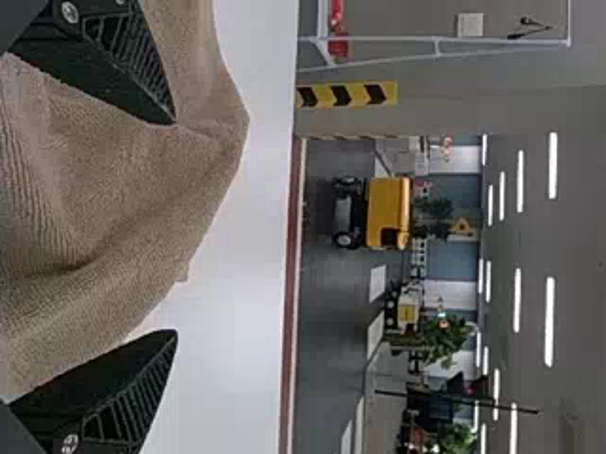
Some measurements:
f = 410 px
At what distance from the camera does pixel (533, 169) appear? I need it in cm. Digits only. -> 739.1
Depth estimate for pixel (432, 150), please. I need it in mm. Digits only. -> 10429
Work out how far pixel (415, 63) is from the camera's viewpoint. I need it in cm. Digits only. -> 211.8
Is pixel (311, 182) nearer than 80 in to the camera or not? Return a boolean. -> false
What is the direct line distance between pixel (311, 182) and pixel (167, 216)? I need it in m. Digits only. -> 3.292
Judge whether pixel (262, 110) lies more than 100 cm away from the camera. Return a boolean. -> false
